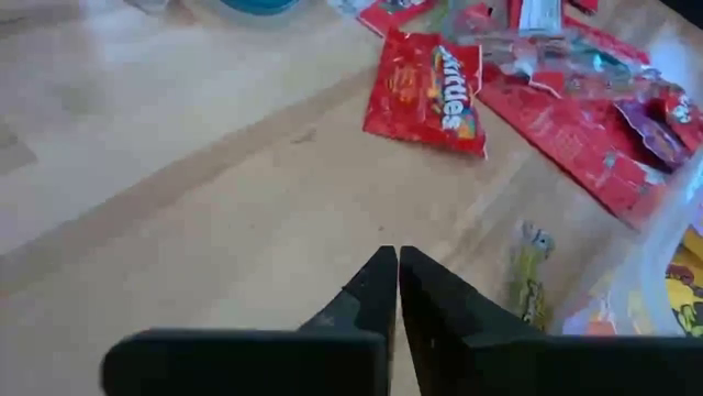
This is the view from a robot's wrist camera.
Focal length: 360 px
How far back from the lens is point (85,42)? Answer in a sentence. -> Looking through the camera, point (85,42) is about 173mm away.
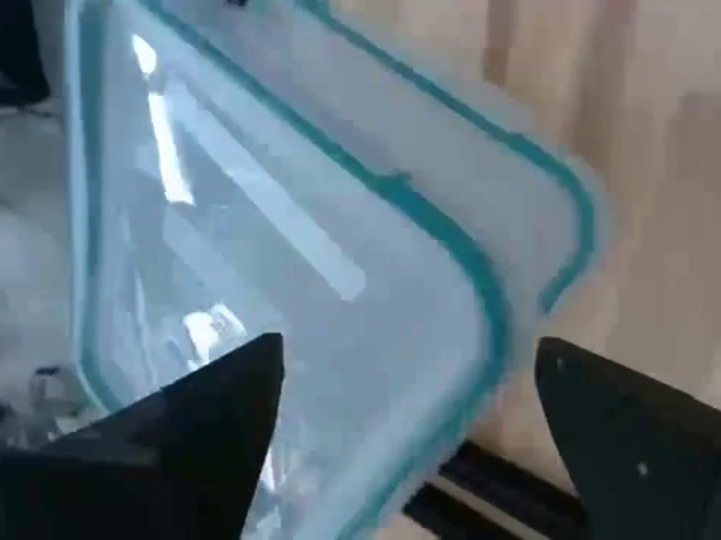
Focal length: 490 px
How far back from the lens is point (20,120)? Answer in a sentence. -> Looking through the camera, point (20,120) is about 2641mm away.
